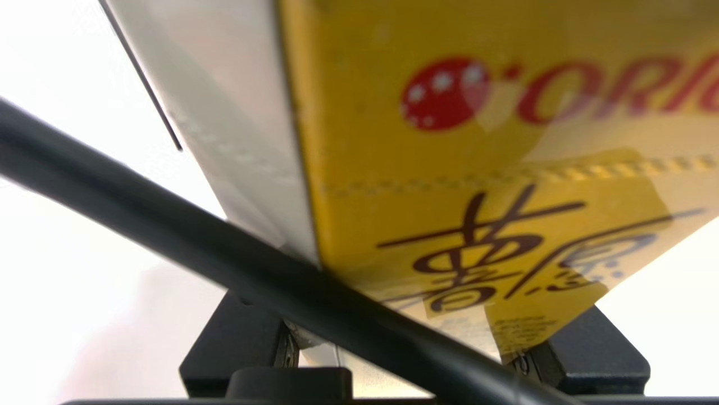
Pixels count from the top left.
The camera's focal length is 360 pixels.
**Question:** Camera-to-spot at pixel (171, 135) range?
**Answer:** Close to 30.2 centimeters.

**Question:** closest to cam between the spot at pixel (133, 151) and the spot at pixel (121, 369)?
**Answer:** The closer one is the spot at pixel (121, 369).

**Question:** need distance the spot at pixel (211, 292) to the spot at pixel (171, 135)
**Answer:** I'd say 14.3 centimeters.

**Question:** Range to the spot at pixel (177, 184)?
**Answer:** It's about 29.7 centimeters away.

**Question:** Compute the depth of the spot at pixel (211, 292) in camera coordinates.
**Answer:** The spot at pixel (211, 292) sits about 24.4 centimeters away.

**Question:** How far does the camera sit from the spot at pixel (649, 328)?
**Answer:** Roughly 23.4 centimeters.

**Question:** Can you estimate how far the spot at pixel (649, 328) is from the spot at pixel (121, 369)?
**Answer:** Somewhere around 33.3 centimeters.

**Question:** what depth is the spot at pixel (72, 238) at
**Answer:** The camera is 26.6 centimeters from the spot at pixel (72, 238).

